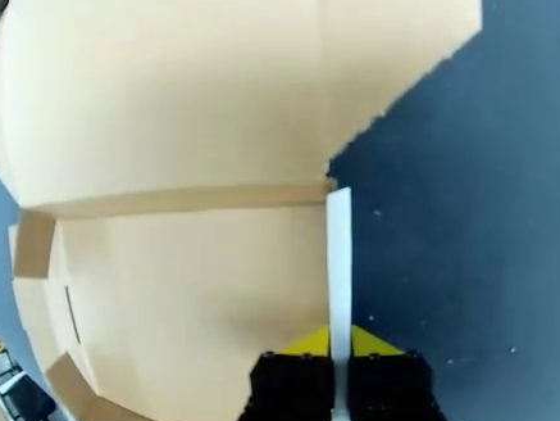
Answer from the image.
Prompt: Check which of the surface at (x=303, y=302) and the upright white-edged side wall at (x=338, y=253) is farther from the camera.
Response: the surface at (x=303, y=302)

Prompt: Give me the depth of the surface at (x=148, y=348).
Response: roughly 12.5 cm

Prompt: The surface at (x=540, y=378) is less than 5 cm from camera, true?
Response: no

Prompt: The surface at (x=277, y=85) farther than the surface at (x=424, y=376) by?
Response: roughly 6.3 cm

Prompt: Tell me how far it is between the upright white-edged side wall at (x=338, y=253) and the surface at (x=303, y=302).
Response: roughly 4.5 cm

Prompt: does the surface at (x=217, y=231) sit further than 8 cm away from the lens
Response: yes

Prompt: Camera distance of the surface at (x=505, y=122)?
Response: roughly 9.6 cm

